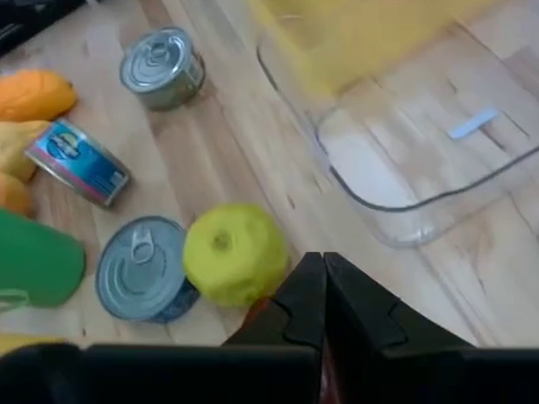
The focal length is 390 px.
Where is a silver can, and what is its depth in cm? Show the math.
Location: (143, 267)
Edges: (131, 221), (153, 322)
Size in pixels = √((153 − 131)² + (322 − 221)²) = 103 px
True size ≈ 8.8 cm
Depth = focal length × true size ÷ size in pixels = 390 × 8.8 ÷ 103 = 33.3 cm
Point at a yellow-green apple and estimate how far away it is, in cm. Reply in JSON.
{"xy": [234, 253], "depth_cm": 25.6}
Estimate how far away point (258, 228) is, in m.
0.26
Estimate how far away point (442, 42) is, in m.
0.35
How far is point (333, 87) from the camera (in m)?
0.35
